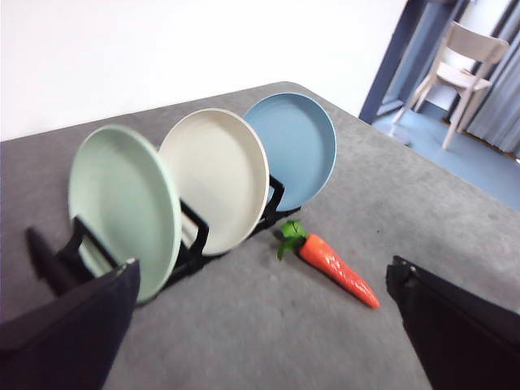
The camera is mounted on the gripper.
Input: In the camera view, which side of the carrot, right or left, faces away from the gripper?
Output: right
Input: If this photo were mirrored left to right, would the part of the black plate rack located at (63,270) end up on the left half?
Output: no
